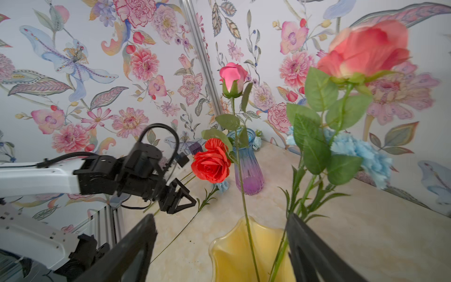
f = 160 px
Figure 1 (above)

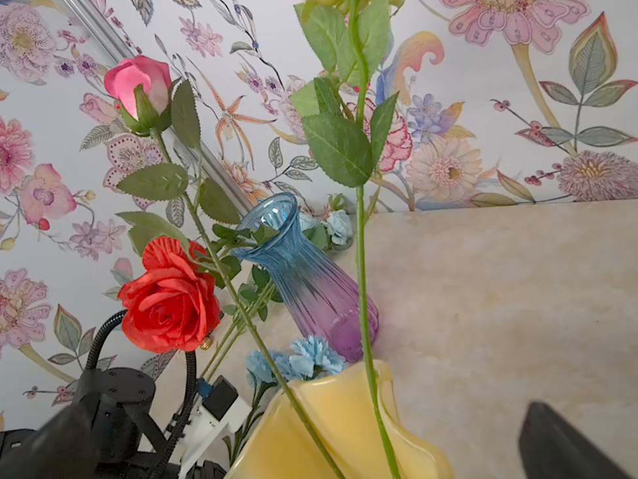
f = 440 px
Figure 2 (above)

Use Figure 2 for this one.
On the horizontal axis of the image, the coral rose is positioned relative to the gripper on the left.
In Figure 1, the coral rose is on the right.
